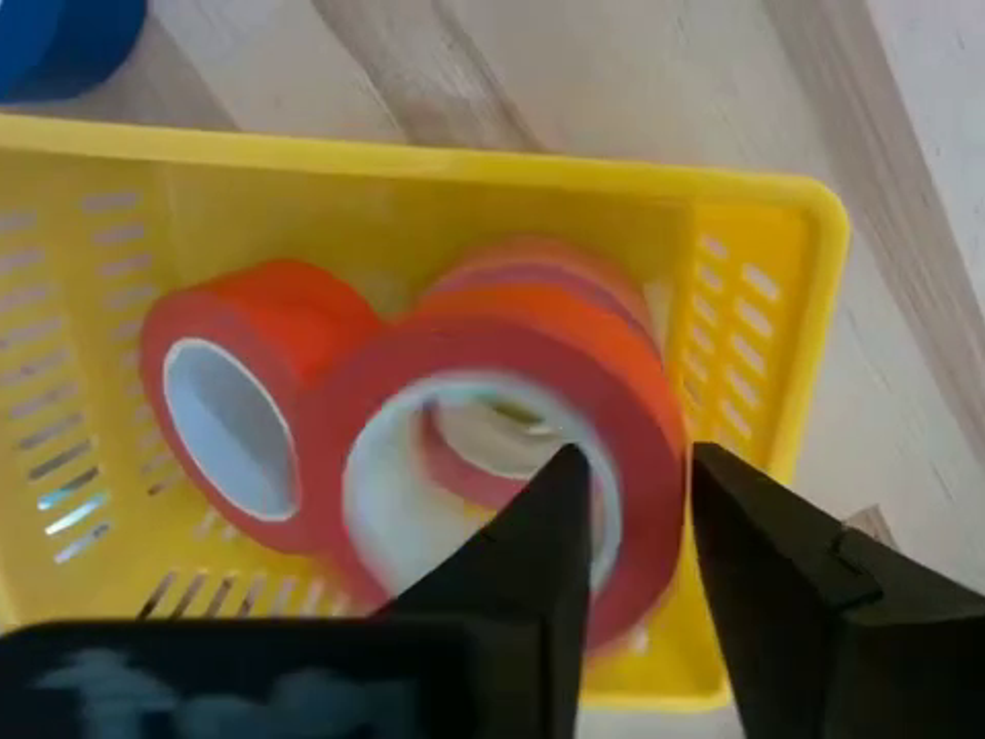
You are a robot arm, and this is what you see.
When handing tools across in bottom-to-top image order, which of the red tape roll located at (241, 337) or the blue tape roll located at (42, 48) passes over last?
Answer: The blue tape roll.
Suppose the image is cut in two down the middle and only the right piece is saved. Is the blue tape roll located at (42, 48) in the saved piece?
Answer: No.
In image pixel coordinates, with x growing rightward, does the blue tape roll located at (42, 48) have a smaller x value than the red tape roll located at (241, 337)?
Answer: Yes.
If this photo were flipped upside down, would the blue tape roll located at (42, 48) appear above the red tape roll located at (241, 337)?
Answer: No.
